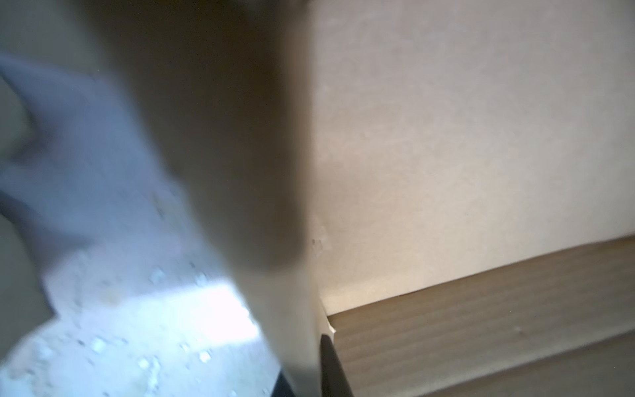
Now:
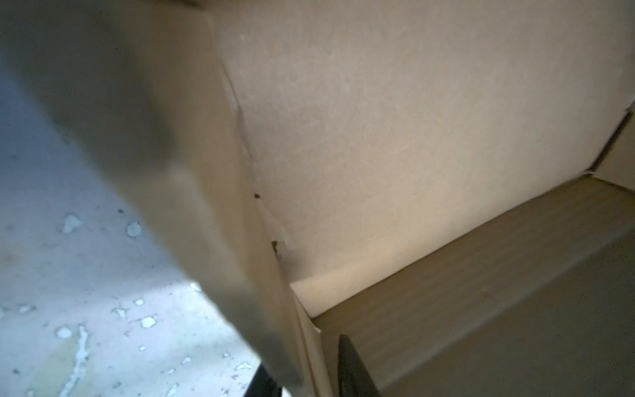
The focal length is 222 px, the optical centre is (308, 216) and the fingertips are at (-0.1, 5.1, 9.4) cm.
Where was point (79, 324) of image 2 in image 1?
[154, 356]
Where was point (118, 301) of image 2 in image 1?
[184, 337]
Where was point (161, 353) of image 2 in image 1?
[212, 386]
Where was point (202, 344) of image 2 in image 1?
[246, 380]
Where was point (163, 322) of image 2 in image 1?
[216, 357]
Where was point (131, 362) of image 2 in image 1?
[188, 392]
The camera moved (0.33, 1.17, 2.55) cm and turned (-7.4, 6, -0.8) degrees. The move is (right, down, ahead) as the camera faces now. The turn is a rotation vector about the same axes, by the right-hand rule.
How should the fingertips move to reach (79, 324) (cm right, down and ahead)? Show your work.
Match in image 1: (154, 356)
Lens distortion: small
With the camera's turn undone = (154, 356) rotated by (7.4, -6, 0.8) degrees = (128, 326)
Shift in x = 128 - 79 = 49 px
Pixels from centre = 128 - 308 = -180 px
Depth = (focal length · move right - pixels from centre · move ahead) / shift = (222 · 0.33 - (-180) · 2.55) / 49 = (73.26 - (-459)) / 49 = 532.26 / 49 = 10.9 cm
Right of the camera ≈ -11.3 cm
Down from the camera ≈ 4.9 cm
Offset = (right, down, depth) - fingertips = (-11.3, 4.9, 10.9) - (-0.1, 5.1, 9.4) = (-11.2, -0.2, 1.5) cm
Between the fingers? no
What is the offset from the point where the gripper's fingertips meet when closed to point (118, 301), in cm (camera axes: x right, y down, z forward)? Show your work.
Match in image 1: (184, 337)
Lens distortion: small
With the camera's turn undone = (184, 337) rotated by (7.4, -6, 0.8) degrees = (159, 307)
Shift in x = 159 - 118 = 41 px
Pixels from centre = 159 - 308 = -149 px
Depth = (focal length · move right - pixels from centre · move ahead) / shift = (222 · 0.33 - (-149) · 2.55) / 41 = (73.26 - (-379.95)) / 41 = 453.21 / 41 = 11.1 cm
Right of the camera ≈ -9.5 cm
Down from the camera ≈ 3.9 cm
Offset = (right, down, depth) - fingertips = (-9.5, 3.9, 11.1) - (-0.1, 5.1, 9.4) = (-9.4, -1.2, 1.7) cm
Between the fingers? no
